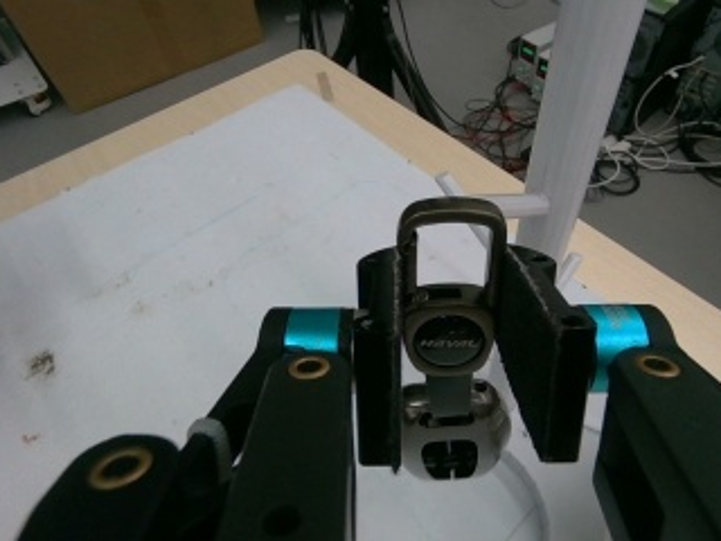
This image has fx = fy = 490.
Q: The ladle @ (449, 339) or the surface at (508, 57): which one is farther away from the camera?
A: the surface at (508, 57)
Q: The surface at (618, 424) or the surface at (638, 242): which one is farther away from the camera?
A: the surface at (638, 242)
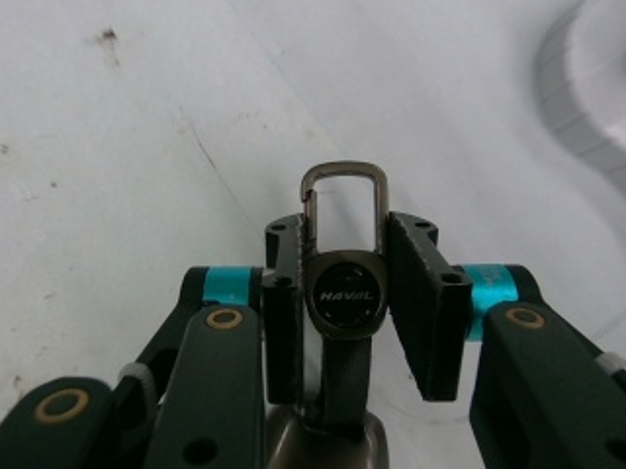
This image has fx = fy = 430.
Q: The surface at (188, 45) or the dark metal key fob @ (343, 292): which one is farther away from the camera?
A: the surface at (188, 45)
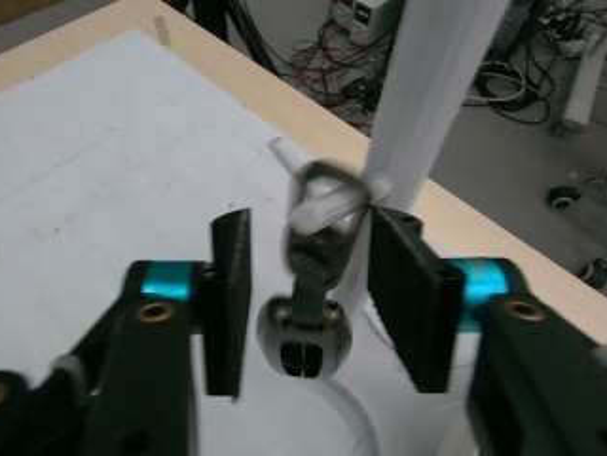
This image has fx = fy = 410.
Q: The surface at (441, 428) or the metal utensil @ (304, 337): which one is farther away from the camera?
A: the surface at (441, 428)
